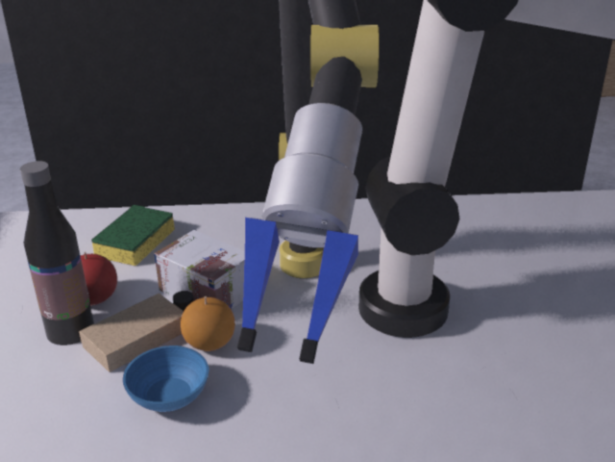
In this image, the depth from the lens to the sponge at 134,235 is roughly 1.072 metres.
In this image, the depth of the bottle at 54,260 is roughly 0.845 metres.
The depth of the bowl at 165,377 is 0.848 metres.
